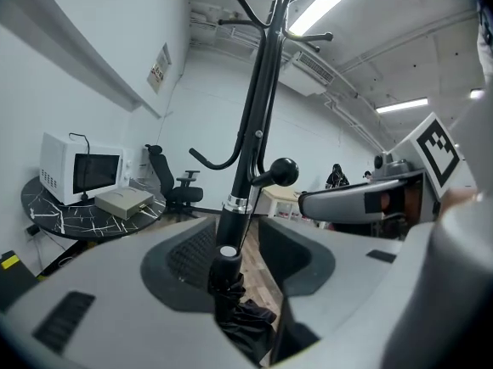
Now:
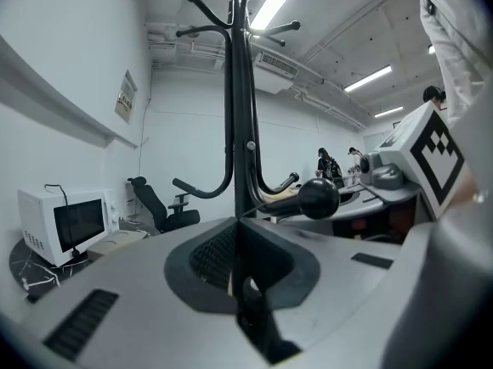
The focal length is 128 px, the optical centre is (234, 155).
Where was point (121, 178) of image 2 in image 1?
[140, 142]
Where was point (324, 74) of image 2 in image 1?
[359, 88]
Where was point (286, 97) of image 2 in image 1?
[316, 102]
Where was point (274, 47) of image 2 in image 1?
[312, 50]
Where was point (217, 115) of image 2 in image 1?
[242, 104]
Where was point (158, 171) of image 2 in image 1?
[174, 144]
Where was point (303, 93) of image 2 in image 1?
[334, 103]
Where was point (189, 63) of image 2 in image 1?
[226, 47]
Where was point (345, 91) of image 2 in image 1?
[376, 111]
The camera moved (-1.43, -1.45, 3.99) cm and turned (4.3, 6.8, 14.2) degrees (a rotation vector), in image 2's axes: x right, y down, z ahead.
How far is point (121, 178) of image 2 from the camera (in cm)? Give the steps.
Match in image 1: (140, 142)
Lens distortion: too large to triangulate
Depth by eye ≈ 126.9 cm
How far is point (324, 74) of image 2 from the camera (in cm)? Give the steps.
Match in image 1: (359, 88)
Lens distortion: too large to triangulate
Depth by eye ≈ 268.5 cm
